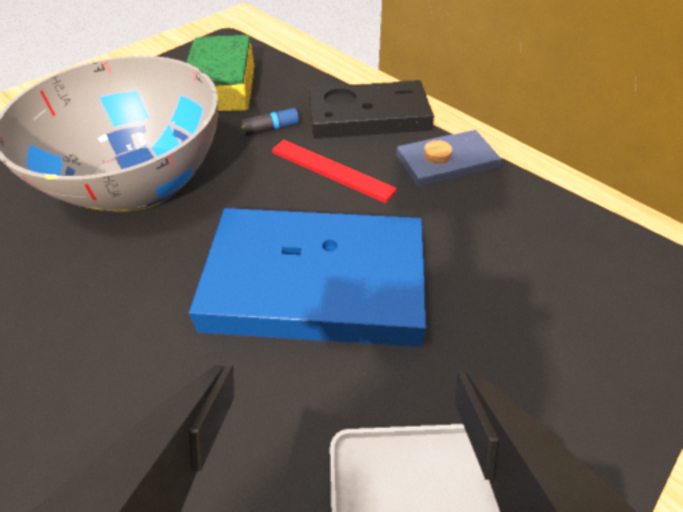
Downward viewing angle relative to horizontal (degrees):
50
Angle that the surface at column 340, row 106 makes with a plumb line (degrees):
79
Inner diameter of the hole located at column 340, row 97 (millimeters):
30
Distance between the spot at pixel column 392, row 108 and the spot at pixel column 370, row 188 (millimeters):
96
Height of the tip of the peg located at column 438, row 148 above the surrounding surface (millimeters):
7
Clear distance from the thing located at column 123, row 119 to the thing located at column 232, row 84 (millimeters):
31
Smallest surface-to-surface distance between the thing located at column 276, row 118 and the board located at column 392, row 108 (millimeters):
12
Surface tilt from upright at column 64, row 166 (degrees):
40
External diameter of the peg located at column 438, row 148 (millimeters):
22
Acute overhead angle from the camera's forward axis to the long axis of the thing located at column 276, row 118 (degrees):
69
